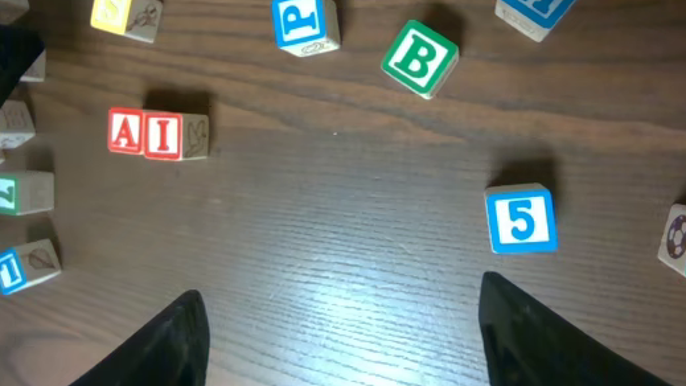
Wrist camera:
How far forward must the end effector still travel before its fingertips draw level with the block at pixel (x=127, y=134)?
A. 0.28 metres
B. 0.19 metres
B.

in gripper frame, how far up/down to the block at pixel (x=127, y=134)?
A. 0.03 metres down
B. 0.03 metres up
A.

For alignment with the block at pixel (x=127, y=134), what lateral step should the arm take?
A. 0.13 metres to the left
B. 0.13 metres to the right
A.

